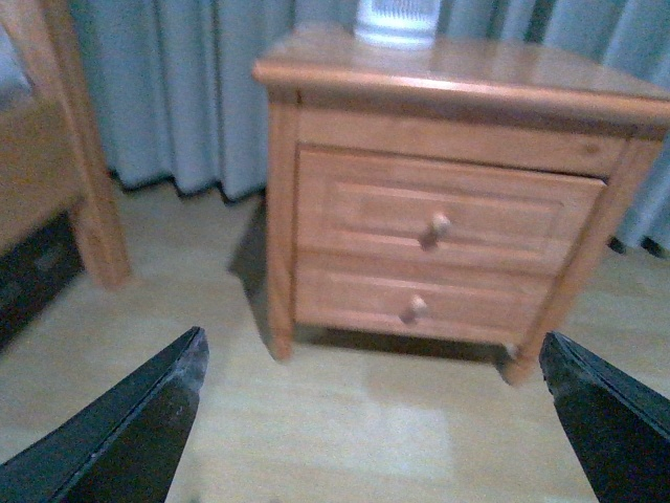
Q1. Tell me how far into the scene the spot at 337,314 sits, measured from the camera. (in mm)
A1. about 648 millimeters

Q2. Report the depth value at the spot at 158,91. (in mm)
A2. about 1093 millimeters

Q3. For the spot at 313,419 and the spot at 515,152, whose distance to the camera is larger?
A3. the spot at 313,419

Q4. What's the depth of the spot at 220,287 in this frame? (in mm)
A4. about 894 millimeters

Q5. distance camera the spot at 579,223
(in mm)
A5. about 515 millimeters

